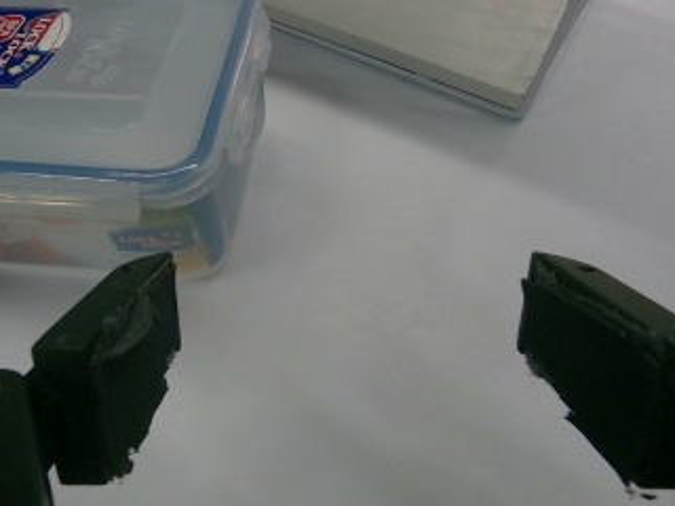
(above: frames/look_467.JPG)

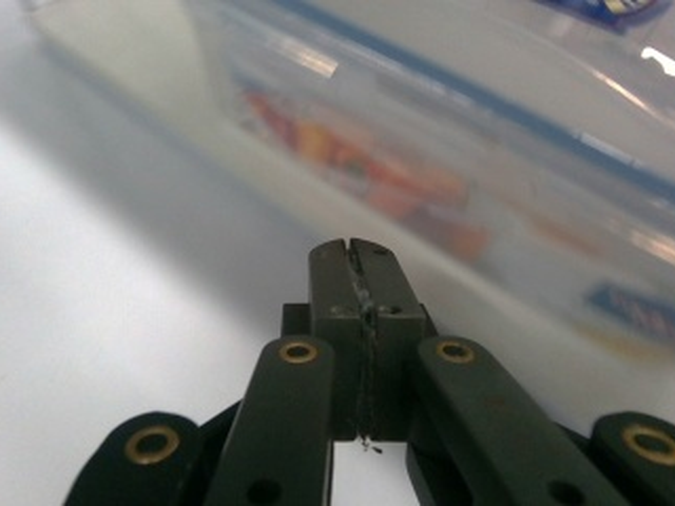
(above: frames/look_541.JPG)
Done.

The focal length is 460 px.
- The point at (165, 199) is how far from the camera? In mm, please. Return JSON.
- {"answer_mm": 175}
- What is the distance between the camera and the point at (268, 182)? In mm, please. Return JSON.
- {"answer_mm": 171}
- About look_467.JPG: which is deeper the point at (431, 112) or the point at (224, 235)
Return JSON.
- {"answer": "point at (431, 112)"}
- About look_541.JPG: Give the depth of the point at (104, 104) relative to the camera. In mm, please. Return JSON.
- {"answer_mm": 194}
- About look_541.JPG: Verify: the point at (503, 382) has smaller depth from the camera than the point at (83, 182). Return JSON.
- {"answer": true}
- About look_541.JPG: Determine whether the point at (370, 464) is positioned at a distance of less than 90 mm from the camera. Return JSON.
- {"answer": false}
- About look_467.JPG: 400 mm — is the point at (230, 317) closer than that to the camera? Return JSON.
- {"answer": true}
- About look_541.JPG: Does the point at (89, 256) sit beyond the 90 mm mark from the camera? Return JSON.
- {"answer": true}
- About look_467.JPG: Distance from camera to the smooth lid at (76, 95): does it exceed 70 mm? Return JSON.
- {"answer": true}
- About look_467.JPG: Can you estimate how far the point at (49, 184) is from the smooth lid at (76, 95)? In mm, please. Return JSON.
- {"answer_mm": 36}
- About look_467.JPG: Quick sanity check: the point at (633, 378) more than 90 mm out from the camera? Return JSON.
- {"answer": false}
